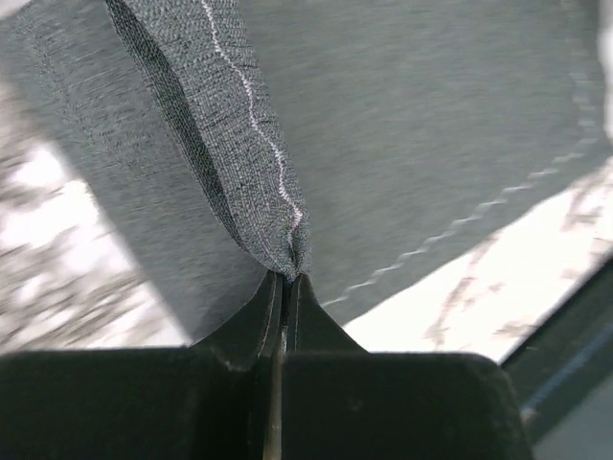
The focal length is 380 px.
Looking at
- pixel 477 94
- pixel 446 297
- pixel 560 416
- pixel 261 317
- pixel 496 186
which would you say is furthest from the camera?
pixel 560 416

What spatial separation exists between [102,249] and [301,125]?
0.135 metres

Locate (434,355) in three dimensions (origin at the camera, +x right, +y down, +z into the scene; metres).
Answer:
(0.011, 0.011, 0.034)

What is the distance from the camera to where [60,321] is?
0.727 ft

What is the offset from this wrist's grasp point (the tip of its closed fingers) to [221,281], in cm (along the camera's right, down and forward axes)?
(-4.9, 1.1, 9.1)

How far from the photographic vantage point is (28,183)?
19.2 centimetres

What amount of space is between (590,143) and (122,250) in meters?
0.338

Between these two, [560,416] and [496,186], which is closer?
[496,186]

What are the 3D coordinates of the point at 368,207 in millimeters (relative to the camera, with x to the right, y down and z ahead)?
(39, -18, 249)

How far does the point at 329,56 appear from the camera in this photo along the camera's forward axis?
0.210 metres

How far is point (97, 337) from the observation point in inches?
9.11

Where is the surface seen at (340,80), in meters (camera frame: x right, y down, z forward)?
(0.018, -0.089, 0.216)

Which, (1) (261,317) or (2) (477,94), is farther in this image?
(2) (477,94)

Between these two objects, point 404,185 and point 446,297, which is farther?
point 446,297

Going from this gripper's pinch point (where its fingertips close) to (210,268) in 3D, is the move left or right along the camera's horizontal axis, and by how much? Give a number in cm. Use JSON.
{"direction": "left", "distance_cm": 5.6}

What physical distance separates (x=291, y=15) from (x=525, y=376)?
1.229 feet

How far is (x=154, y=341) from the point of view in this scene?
243 mm

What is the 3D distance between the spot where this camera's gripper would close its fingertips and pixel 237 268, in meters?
0.099

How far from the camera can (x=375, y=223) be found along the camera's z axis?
0.255 m

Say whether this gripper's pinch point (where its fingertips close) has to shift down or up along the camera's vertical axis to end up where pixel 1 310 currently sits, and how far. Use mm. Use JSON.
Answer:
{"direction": "down", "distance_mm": 24}

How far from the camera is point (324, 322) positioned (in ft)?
0.305

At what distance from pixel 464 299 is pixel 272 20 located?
24.5 centimetres

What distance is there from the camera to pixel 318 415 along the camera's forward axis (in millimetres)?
31

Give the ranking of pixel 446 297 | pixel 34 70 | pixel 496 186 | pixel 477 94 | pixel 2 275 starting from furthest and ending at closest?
1. pixel 446 297
2. pixel 496 186
3. pixel 477 94
4. pixel 2 275
5. pixel 34 70

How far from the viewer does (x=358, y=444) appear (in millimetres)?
30

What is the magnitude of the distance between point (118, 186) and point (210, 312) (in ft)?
0.317

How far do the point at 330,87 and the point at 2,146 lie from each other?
17.3cm
